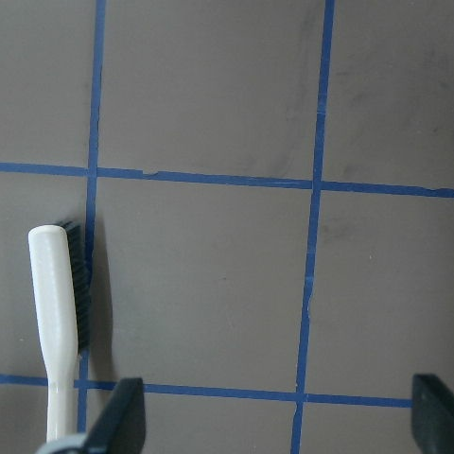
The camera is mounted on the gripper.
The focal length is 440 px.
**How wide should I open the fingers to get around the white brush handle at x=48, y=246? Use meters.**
It's about 0.036 m across.

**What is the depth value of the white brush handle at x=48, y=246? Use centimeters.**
42.9 cm.

